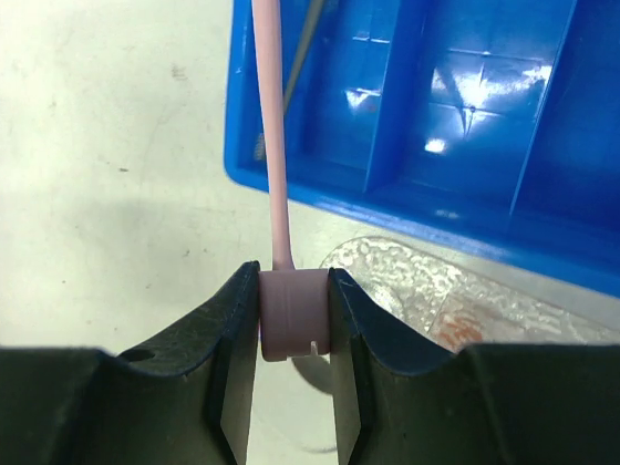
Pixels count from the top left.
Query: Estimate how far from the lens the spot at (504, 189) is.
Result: 28.1 centimeters
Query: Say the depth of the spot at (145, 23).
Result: 38.8 centimeters
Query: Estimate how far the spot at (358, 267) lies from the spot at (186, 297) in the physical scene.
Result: 20.5 centimeters
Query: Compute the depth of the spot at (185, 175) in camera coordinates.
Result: 41.5 centimeters
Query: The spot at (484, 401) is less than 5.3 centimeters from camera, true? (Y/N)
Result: Y
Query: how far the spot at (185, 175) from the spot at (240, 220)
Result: 7.4 centimeters
